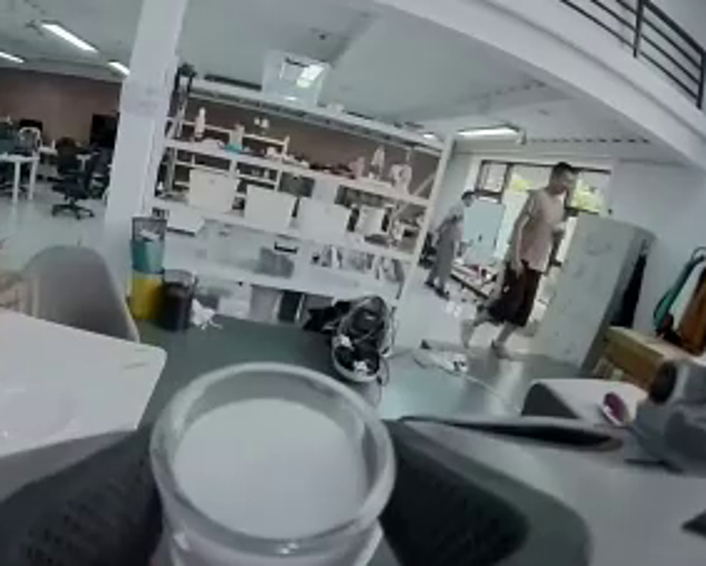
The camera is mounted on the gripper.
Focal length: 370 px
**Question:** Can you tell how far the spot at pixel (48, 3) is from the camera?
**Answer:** 2.71 m

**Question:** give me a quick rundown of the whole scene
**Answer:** A round, clear-rimmed container with a pale inside is close to the camera, with a white table to the left and a cluttered grey surface to the right. Behind it are white shelves full of boxes and small items, with bins in front. Two people are in the background near a bright window, and there are desks and office chairs at the far left.

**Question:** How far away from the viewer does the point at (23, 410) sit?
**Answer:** 0.42 m

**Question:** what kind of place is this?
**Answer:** It's a bright indoor workshop or open office with shelving and desks.

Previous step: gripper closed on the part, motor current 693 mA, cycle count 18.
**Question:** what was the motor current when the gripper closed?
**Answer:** The motor current was 693 mA.

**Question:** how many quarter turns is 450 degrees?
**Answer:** 450 degrees is 5 quarter turns.

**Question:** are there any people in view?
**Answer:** Yes, there are.

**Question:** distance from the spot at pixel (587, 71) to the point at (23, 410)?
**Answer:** 3.75 m

